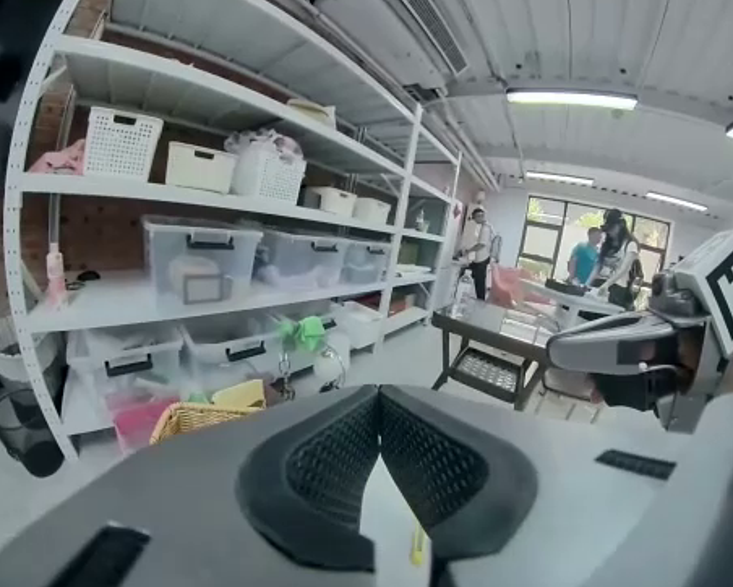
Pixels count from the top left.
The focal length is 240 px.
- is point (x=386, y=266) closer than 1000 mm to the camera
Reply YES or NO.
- NO.
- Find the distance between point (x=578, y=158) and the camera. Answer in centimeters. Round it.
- 283 cm.
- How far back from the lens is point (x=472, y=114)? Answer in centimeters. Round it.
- 274 cm.
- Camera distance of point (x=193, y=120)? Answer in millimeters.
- 973 mm.
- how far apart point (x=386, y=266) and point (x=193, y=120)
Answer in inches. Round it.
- 61 in.
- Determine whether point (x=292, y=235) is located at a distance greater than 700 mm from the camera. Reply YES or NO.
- YES.
